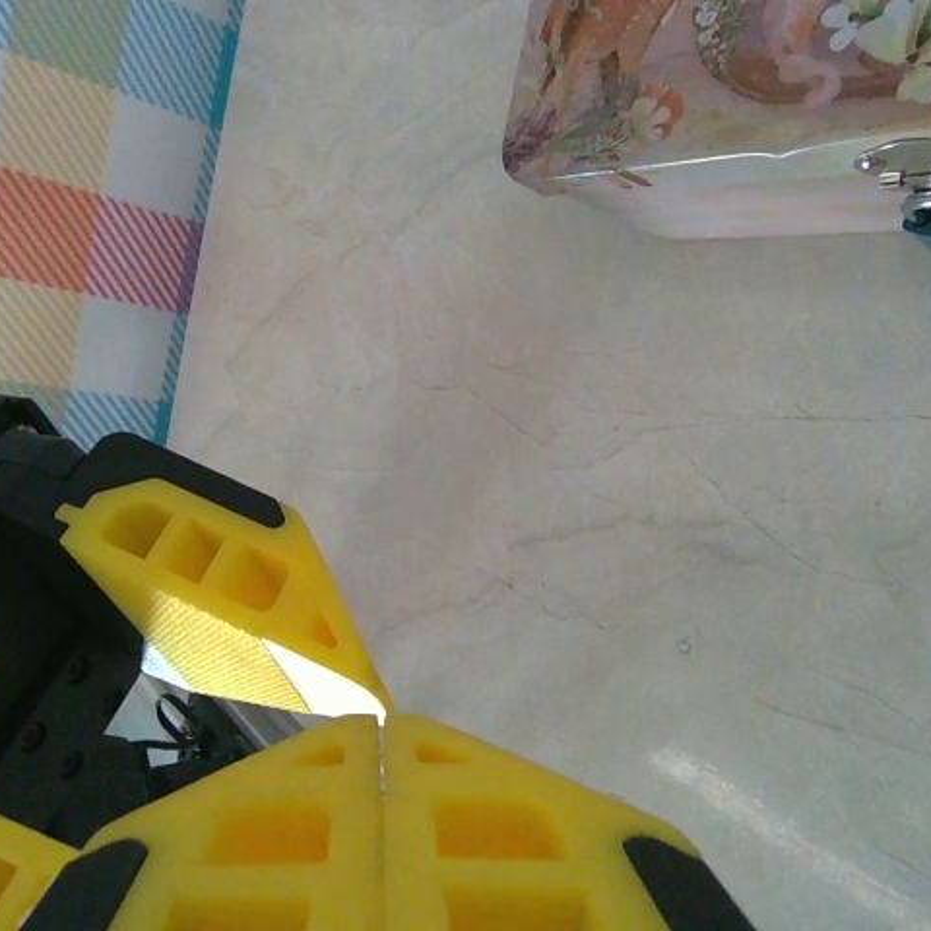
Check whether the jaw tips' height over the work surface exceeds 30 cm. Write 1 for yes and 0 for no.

0

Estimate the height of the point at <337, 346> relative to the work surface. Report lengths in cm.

0.0 cm

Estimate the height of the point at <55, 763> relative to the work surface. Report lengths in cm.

22.1 cm

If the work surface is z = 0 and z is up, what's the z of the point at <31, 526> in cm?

23.6 cm

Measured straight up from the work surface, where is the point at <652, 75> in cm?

8.5 cm

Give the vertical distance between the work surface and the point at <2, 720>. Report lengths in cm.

23.3 cm

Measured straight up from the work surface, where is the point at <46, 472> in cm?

23.2 cm

